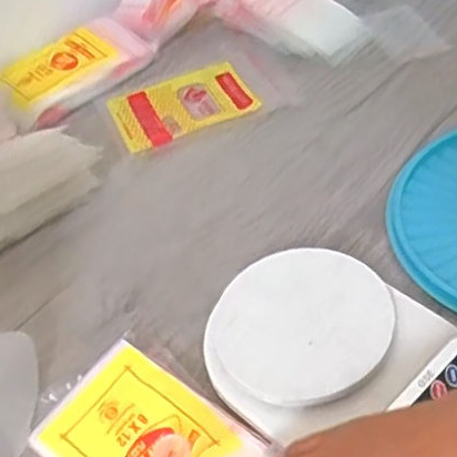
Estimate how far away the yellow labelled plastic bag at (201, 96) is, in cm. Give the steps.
Endpoints: (118, 131), (287, 75)
True size ≈ 16.6 cm
Size in the image = √((287 - 118)² + (131 - 75)²) = 178 px
Focal length ≈ 700 px
Distance from the camera = focal length × true size / size in the image = 700 × 16.6 / 178 = 65.3 cm
